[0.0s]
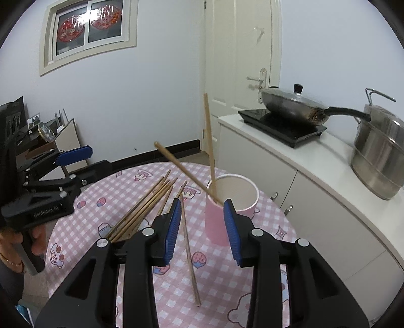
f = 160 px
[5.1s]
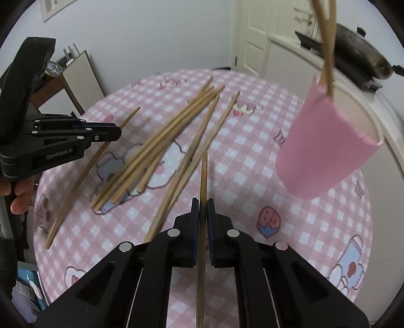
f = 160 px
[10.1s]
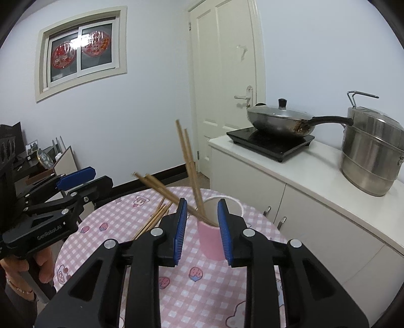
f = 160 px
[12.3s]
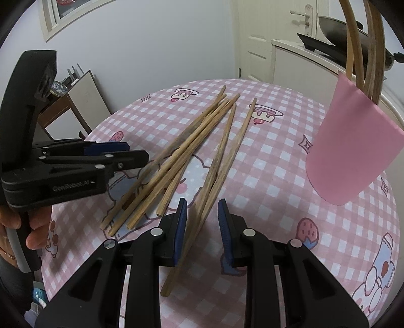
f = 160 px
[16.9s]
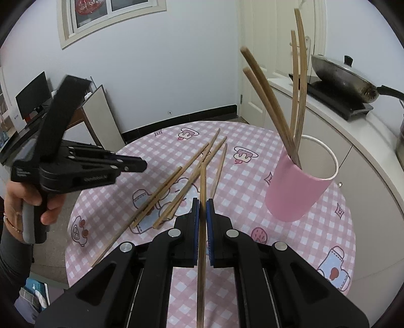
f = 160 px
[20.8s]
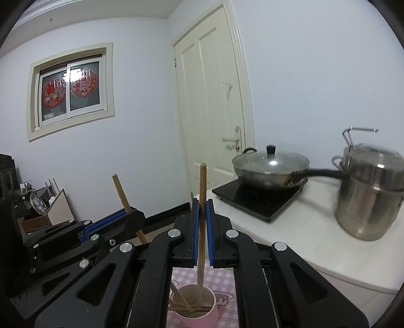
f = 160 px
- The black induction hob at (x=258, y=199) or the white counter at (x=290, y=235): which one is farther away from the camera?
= black induction hob
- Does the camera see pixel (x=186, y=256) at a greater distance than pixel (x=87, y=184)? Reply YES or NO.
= NO.
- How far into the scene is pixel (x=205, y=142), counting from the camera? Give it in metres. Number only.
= 1.358
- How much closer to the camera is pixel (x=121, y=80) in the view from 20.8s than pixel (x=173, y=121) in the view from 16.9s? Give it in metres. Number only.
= 0.401
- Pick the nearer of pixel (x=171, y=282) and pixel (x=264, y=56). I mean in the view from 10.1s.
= pixel (x=171, y=282)
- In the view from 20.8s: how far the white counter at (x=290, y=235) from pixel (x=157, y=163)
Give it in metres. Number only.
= 1.477
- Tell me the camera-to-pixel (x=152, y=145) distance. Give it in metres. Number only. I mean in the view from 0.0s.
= 1.705
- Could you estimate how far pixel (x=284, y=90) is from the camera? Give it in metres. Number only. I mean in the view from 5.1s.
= 0.256
